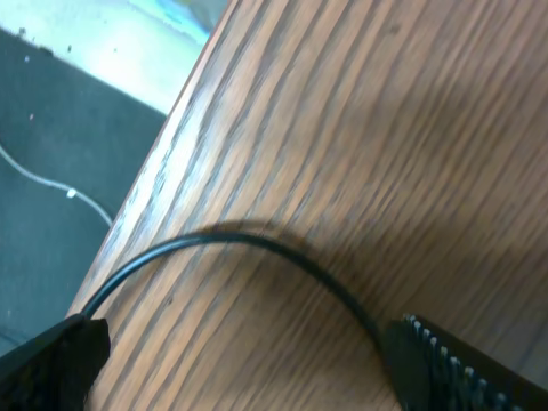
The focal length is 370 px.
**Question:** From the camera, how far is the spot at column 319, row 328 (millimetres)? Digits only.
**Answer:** 164

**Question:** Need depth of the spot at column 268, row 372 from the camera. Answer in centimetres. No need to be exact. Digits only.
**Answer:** 17

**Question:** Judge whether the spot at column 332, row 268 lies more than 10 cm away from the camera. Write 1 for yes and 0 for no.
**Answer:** 1

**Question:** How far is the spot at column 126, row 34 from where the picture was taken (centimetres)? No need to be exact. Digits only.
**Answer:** 82

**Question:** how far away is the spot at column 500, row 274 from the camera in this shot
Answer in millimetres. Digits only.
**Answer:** 165

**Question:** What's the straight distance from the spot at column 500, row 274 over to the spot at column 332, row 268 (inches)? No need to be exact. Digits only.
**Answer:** 3

